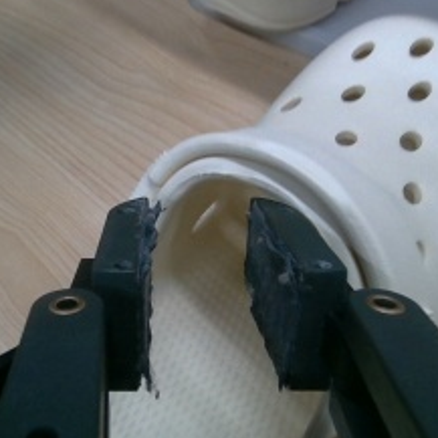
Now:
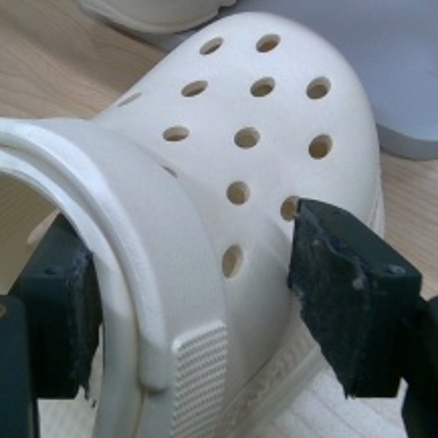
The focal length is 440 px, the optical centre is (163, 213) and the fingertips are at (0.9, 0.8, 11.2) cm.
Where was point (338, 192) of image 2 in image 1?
out of view
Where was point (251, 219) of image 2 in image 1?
[427, 217]
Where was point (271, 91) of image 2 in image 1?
[429, 95]
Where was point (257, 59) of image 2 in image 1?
[412, 63]
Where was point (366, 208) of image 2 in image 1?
out of view
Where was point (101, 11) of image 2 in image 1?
[224, 10]
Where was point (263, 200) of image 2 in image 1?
[434, 200]
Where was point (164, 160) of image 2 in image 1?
[351, 165]
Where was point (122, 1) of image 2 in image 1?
[247, 1]
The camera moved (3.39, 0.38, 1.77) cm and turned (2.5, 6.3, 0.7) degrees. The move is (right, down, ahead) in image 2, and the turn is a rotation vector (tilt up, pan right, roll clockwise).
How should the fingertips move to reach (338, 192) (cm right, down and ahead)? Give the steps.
Same point in image 1: out of view, so can't triangulate
Depth ≈ 11.5 cm
Right of the camera = (x - centre x) * depth / focal length = (338 - 163) * 11.5 / 440 = 4.6 cm
Down from the camera = (y - centre y) * depth / focal length = (192 - 213) * 11.5 / 440 = -0.5 cm
From the fingertips = (right, down, depth) - fingertips = (4.6, -0.5, 11.5) - (0.9, 0.8, 11.2) = (3.7, -1.3, 0.3) cm
Would the fingertips close on that exact spot? maybe
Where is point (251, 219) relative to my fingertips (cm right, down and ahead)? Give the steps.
Same point in image 1: (427, 217)
Lens distortion: small
Corrected for the turn = (427, 217) rotated by (-2.5, -6.3, -0.7) degrees = (365, 233)
Disparity in x = 365 - 251 = 114 px
Pixels from centre = 365 - 163 = 202 px
Depth = (focal length * move right - pixels from centre * move ahead) / disparity = (440 * 3.39 - 202 * 1.77) / 114 = (1491.6 - 357.54) / 114 = 1134.06 / 114 = 9.9 cm
Right of the camera = (x - centre x) * depth / focal length = (251 - 163) * 9.9 / 440 = 2.0 cm
Down from the camera = (y - centre y) * depth / focal length = (219 - 213) * 9.9 / 440 = 0.1 cm
From the fingertips = (right, down, depth) - fingertips = (2.0, 0.1, 9.9) - (0.9, 0.8, 11.2) = (1.1, -0.7, -1.3) cm
Would the fingertips close on that exact spot? maybe
